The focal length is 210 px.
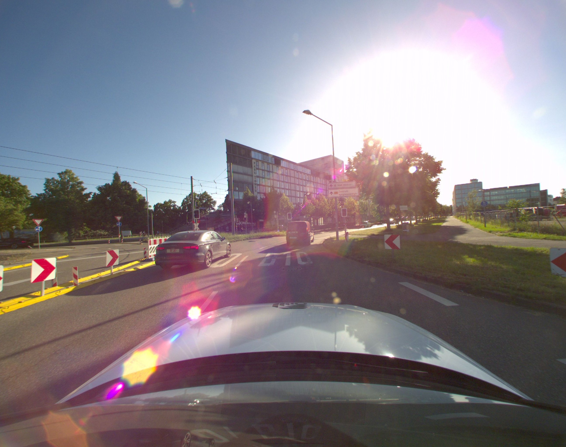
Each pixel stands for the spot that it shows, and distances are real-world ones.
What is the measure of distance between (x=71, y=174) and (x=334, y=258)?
5300cm

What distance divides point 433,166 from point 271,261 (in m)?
22.0

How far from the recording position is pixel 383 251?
934 cm

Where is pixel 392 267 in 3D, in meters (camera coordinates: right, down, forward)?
(3.32, 1.39, 6.64)

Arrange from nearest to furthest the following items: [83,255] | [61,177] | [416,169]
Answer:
[83,255], [416,169], [61,177]

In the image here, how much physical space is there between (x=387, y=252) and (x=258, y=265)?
532 centimetres

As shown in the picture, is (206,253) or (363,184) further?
(363,184)

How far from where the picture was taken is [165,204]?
76.7 m

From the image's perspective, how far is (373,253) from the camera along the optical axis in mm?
8652

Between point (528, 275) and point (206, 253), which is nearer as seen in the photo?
point (528, 275)

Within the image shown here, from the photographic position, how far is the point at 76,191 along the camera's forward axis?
3822cm

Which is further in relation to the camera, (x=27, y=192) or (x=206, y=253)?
(x=27, y=192)

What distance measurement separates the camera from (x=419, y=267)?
20.1 feet

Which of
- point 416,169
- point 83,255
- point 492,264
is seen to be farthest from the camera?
point 416,169

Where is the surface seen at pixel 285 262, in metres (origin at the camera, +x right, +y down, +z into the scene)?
(-0.07, 1.62, 8.74)

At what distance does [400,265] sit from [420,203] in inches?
1245

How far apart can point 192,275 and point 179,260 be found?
633 millimetres

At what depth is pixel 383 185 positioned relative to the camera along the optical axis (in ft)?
76.2

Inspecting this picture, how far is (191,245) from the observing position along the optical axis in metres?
7.01

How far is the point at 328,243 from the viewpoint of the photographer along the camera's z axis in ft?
46.7

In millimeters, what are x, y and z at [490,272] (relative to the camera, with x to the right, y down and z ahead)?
(4970, 1213, 5180)

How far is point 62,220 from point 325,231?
43674 millimetres

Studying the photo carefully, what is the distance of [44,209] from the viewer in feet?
113
